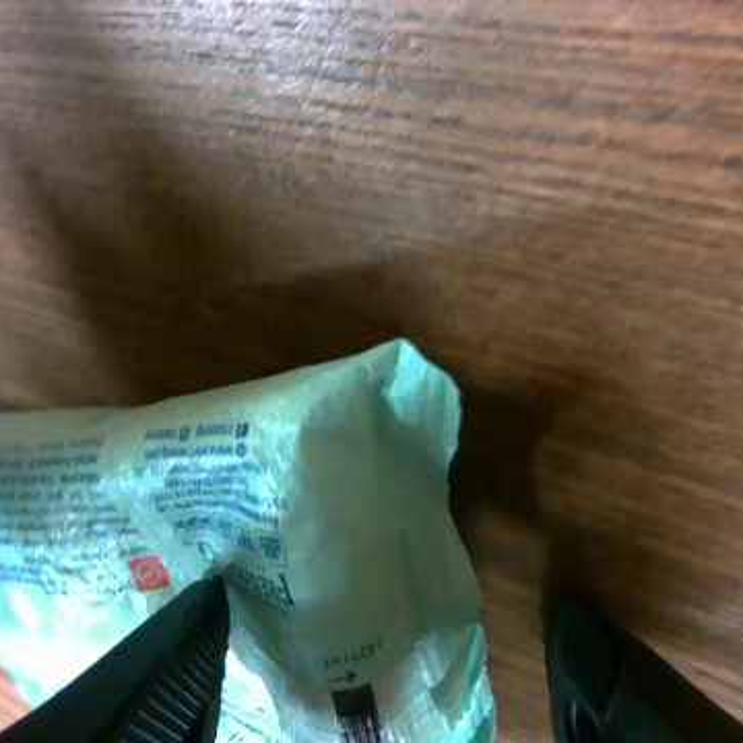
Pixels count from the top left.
Identify whether the mint packet seen at (263, 481) is left or right of the gripper in the image.
a) right
b) left
b) left
